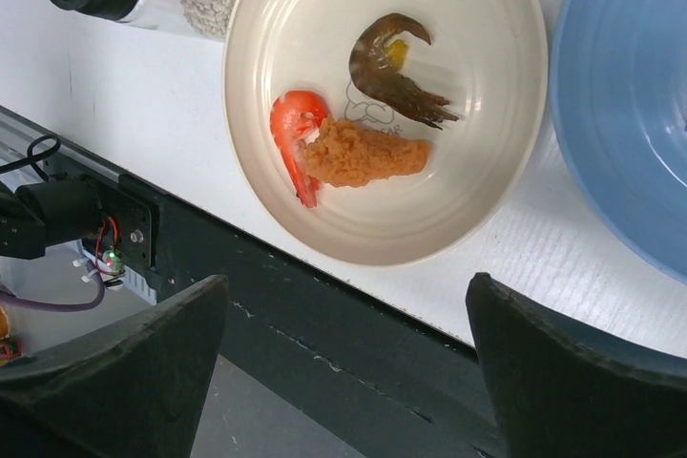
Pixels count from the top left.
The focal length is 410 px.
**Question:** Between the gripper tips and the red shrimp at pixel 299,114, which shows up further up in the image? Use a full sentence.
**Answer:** The red shrimp at pixel 299,114 is further up in the image.

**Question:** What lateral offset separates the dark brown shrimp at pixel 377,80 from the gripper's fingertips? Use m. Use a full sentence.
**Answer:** Measured left/right from the fingertips, the dark brown shrimp at pixel 377,80 sits 0.016 m right.

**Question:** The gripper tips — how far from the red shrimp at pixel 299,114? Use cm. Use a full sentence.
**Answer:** Measured from the fingertips, the red shrimp at pixel 299,114 is 15.2 cm away.

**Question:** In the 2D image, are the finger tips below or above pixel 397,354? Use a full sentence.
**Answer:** The finger tips appear above pixel 397,354 in the 2D image.

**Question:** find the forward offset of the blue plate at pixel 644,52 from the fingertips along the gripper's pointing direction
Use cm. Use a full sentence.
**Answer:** The remaining forward travel before the fingers are even with the blue plate at pixel 644,52 is 8.7 cm.

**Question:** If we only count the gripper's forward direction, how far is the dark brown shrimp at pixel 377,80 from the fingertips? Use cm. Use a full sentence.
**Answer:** The approach depth from the fingertips to the dark brown shrimp at pixel 377,80 is about 13.1 cm.

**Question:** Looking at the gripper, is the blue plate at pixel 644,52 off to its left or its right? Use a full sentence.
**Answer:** The side of the gripper that the blue plate at pixel 644,52 is on is the right.

